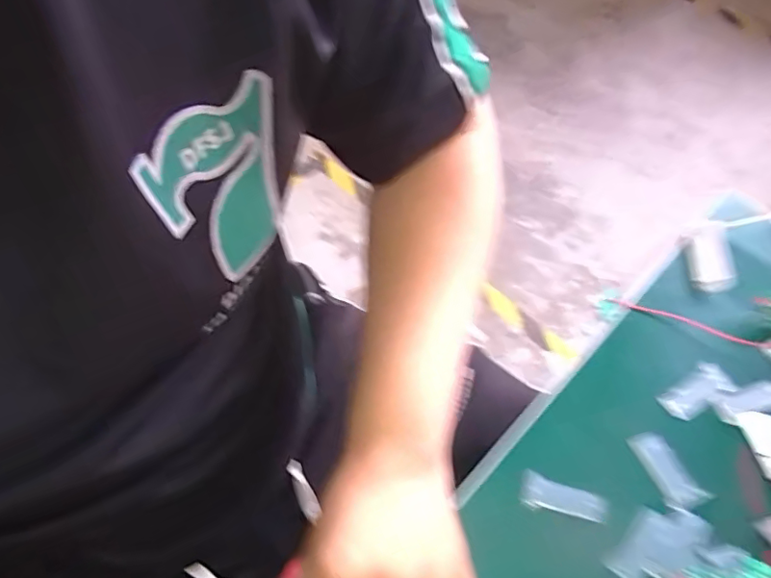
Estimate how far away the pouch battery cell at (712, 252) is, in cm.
41.6
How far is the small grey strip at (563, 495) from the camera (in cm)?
34.7
